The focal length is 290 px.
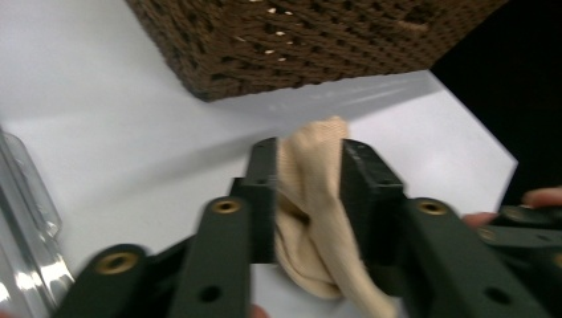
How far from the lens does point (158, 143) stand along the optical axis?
0.133 m

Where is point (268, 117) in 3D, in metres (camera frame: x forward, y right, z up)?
(0.184, -0.007, 0.026)

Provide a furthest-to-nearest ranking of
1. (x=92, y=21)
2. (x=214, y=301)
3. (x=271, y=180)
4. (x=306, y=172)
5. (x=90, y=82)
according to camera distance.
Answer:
(x=92, y=21) → (x=90, y=82) → (x=306, y=172) → (x=271, y=180) → (x=214, y=301)

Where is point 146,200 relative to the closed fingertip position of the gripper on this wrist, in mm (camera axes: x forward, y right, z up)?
(3, -65, -10)

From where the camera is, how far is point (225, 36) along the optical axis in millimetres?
131

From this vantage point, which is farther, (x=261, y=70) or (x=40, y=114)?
(x=261, y=70)

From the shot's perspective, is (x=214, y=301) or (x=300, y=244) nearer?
(x=214, y=301)

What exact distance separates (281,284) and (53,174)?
0.321 feet

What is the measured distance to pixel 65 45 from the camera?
0.138 meters

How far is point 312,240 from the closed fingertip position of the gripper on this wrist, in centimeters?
2.6

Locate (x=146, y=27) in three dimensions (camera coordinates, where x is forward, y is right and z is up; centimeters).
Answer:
(16.9, -7.9, 7.8)

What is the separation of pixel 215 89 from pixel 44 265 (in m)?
0.106

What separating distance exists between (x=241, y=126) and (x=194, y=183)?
0.050 m

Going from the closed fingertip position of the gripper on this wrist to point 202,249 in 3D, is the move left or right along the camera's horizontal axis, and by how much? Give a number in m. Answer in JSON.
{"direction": "left", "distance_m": 0.026}

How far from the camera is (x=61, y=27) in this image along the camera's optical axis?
143 mm

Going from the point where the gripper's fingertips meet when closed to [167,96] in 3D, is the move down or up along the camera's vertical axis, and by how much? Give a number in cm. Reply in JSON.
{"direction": "up", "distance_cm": 4.0}

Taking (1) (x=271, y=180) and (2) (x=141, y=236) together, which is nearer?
(1) (x=271, y=180)

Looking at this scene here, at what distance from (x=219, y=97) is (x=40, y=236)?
105 millimetres

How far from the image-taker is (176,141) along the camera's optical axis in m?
0.139

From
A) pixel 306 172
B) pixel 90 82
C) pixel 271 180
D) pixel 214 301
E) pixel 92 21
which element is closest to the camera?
pixel 214 301

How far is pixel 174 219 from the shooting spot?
117 mm

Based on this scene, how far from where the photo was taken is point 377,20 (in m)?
0.197

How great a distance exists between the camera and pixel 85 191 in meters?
0.107

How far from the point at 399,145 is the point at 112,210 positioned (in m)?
0.222

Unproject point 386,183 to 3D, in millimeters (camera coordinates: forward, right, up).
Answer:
(77, 29, -7)

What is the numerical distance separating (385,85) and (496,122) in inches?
9.48

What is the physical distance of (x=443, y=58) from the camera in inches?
17.32
